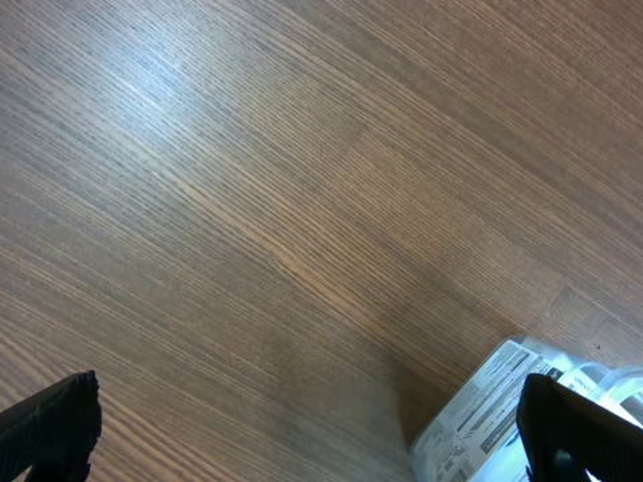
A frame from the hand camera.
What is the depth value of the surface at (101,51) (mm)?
Approximately 240 mm

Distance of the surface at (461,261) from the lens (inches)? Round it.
Approximately 11 in

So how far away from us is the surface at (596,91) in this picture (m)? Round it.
Approximately 0.27 m

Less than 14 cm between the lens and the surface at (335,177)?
No

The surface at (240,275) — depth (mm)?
Approximately 257 mm

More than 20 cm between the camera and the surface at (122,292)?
Yes

